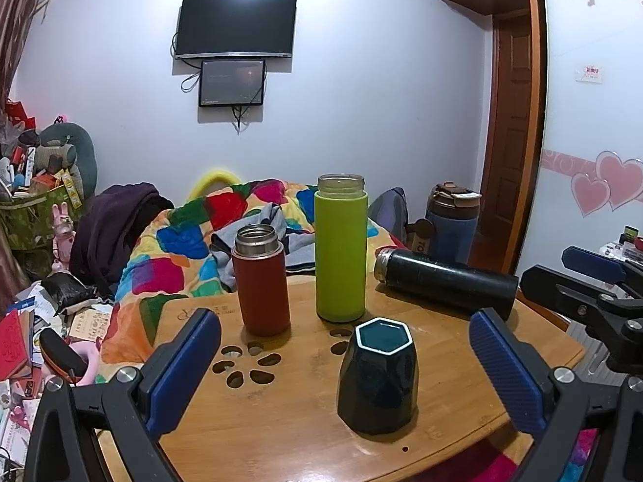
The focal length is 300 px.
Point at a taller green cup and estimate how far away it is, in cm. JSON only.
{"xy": [341, 197], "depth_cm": 32.9}
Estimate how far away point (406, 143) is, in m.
2.228
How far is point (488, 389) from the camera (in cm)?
25.4
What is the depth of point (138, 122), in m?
1.479
